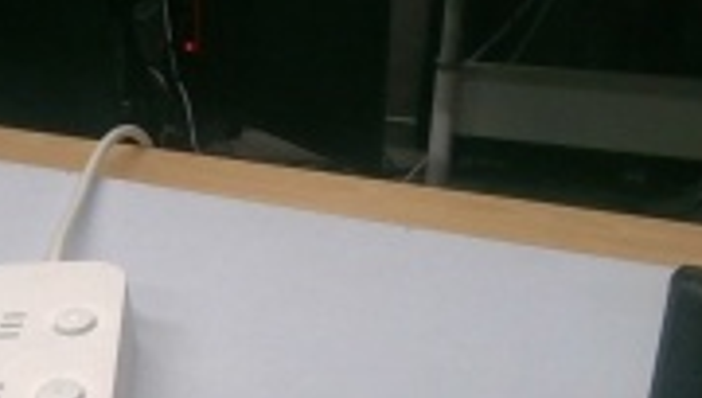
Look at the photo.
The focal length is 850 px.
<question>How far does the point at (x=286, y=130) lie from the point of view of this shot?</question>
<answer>2.313 metres</answer>
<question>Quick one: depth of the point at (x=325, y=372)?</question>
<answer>0.323 metres</answer>
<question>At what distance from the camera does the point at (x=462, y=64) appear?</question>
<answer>1.816 metres</answer>
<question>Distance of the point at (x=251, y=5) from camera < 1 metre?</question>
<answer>no</answer>
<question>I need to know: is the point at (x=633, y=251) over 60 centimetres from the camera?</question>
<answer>no</answer>
